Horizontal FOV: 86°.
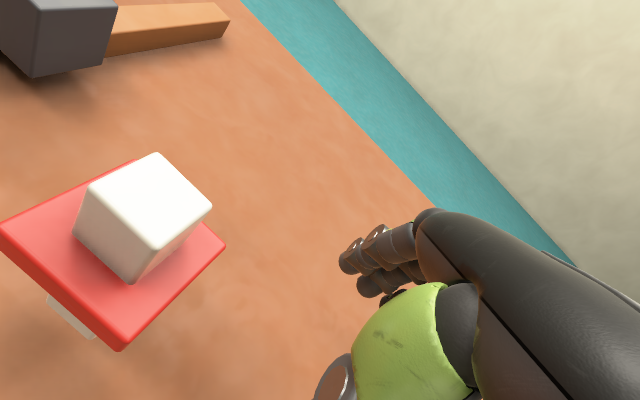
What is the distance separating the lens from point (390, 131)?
2.953 m

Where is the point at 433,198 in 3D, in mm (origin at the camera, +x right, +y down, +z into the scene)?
(912, -12, 2764)

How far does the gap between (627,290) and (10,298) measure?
19.195 ft

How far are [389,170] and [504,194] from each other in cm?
414.1

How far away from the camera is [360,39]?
150.99 inches

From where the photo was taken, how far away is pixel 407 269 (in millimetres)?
178

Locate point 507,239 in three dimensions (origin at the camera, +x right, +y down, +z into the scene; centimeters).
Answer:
(5.1, 1.1, 9.4)

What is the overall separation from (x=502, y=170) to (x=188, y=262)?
4650 millimetres

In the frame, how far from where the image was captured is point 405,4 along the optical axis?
3.728m

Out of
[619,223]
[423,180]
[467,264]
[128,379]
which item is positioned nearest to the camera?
[467,264]

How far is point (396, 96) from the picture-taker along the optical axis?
355.4cm

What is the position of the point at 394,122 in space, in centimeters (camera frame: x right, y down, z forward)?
(67.7, -70.4, 312.5)

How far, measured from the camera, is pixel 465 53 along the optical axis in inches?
147.06

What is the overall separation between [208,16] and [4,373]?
372 mm

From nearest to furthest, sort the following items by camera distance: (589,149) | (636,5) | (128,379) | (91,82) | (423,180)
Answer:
(128,379)
(91,82)
(423,180)
(636,5)
(589,149)

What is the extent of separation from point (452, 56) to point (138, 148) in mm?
4166

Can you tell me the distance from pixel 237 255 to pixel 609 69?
440.5cm

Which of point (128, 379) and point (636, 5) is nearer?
point (128, 379)

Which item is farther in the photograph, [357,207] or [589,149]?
[589,149]

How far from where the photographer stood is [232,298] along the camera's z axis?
0.257m

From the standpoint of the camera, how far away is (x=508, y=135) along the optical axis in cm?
396.5

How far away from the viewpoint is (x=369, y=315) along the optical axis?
0.337 meters

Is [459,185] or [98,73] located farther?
[459,185]
